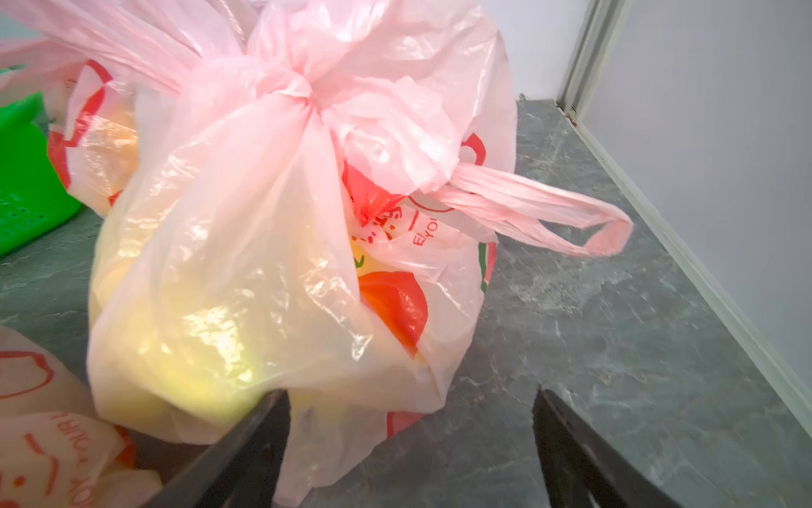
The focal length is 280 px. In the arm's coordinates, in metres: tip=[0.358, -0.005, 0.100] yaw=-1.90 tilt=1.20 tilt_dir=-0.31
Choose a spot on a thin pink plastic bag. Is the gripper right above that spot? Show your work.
Thin pink plastic bag: pixel (294, 261)
Where the gripper would land: (416, 455)
Offset right in the image ≈ -0.034 m
Offset up in the image ≈ 0.028 m
Image right, in the arm's axes = (cos(yaw), sin(yaw)) = (cos(-1.90), sin(-1.90)) = (-0.323, -0.946)
Image up, in the arm's axes = (-sin(yaw), cos(yaw)) = (0.946, -0.323)
Move = offset right * image right + offset up * image up = -0.034 * (-0.323, -0.946) + 0.028 * (0.946, -0.323) = (0.037, 0.023) m
Goal = tip + move = (0.358, -0.005) + (0.037, 0.023) = (0.395, 0.018) m
Length of the move = sqrt(0.037^2 + 0.023^2) = 0.044 m
Lined up (within 0.02 m)? 0.044 >= 0.02, so no
